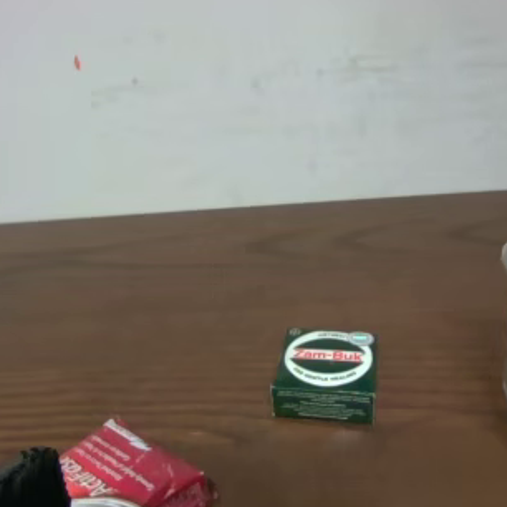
Operator: After flipping this image so left swaps with right, is the red ActiFast packet at pixel column 140, row 492 on the left or right?
Robot: Right.
Operator: To grab the red ActiFast packet at pixel column 140, row 492, should the gripper move toward the right or left side of the image?
Robot: Left.
